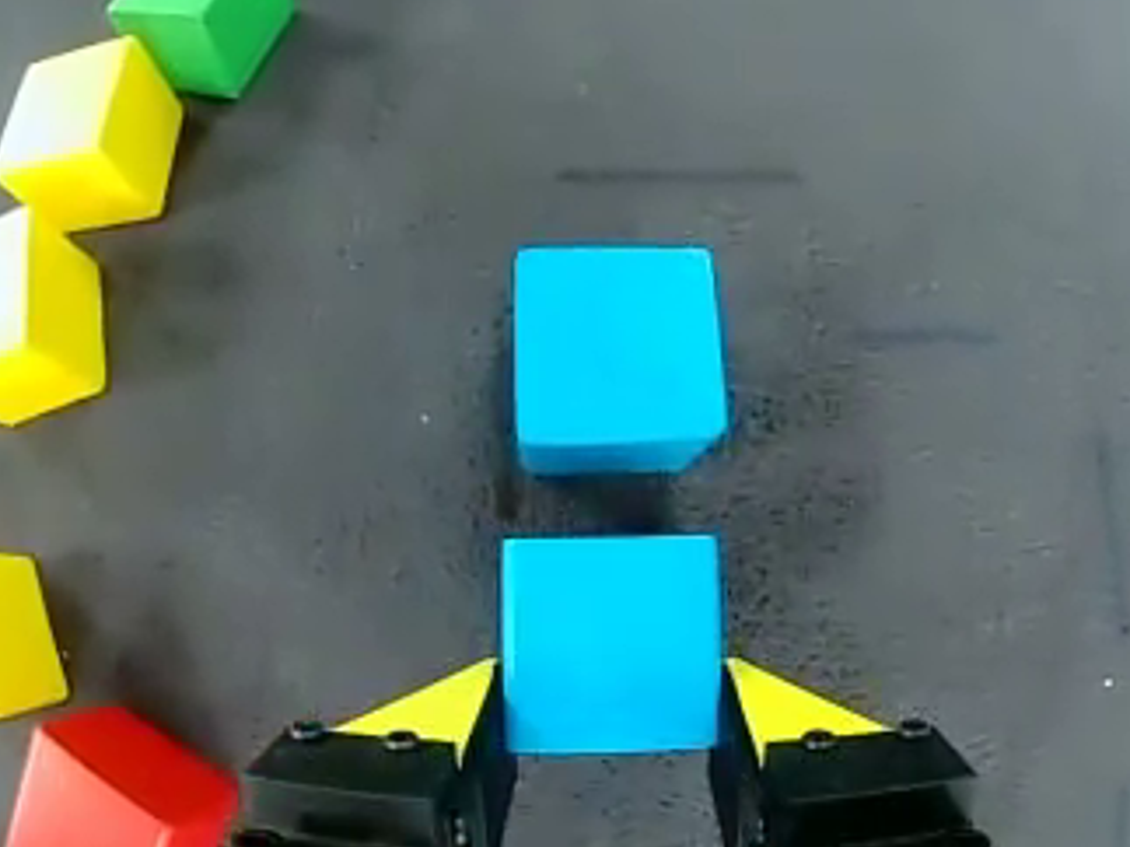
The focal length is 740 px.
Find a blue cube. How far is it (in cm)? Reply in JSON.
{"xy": [610, 628], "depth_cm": 9.5}
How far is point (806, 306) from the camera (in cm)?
14.3
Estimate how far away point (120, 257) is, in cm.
13.0
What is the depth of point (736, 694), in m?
0.093
